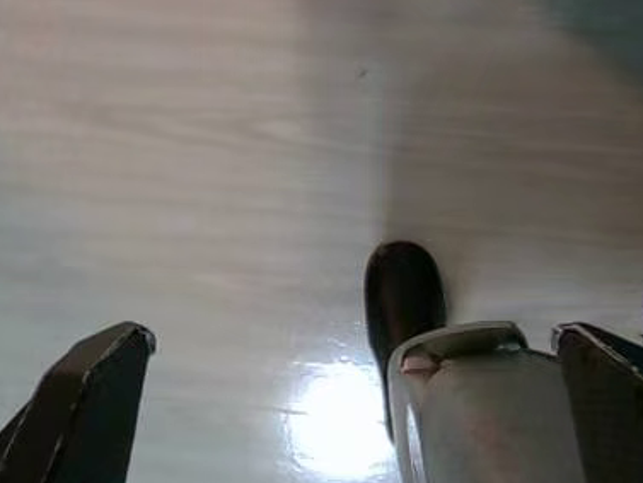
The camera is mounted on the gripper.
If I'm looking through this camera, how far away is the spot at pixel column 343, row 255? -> About 613 millimetres from the camera.
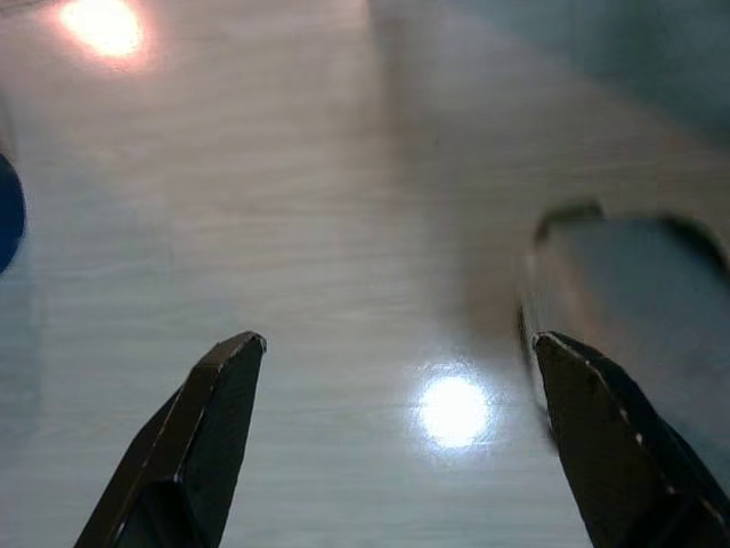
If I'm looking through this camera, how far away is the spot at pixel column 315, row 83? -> About 559 millimetres from the camera.
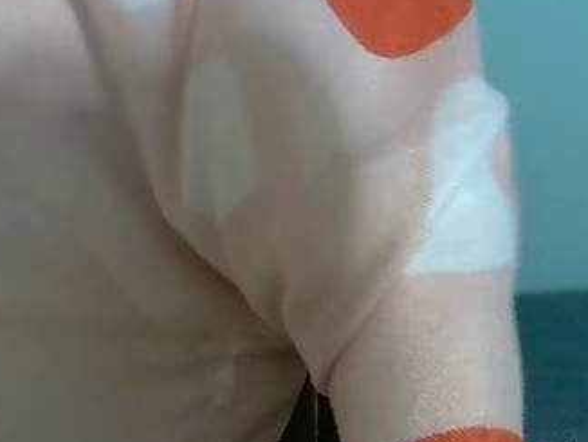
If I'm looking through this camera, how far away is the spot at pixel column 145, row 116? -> About 89 millimetres from the camera.
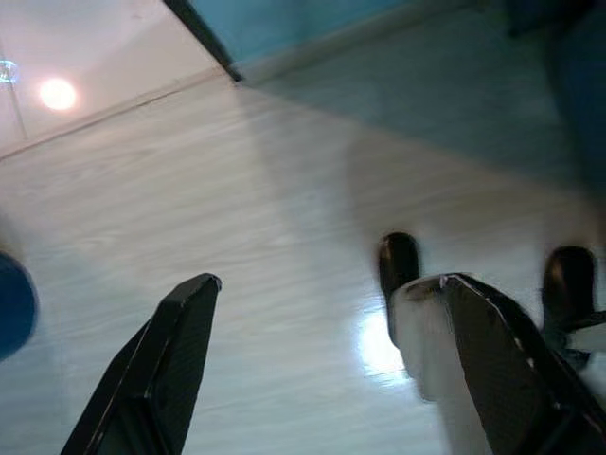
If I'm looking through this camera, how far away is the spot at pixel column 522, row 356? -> About 73 millimetres from the camera.
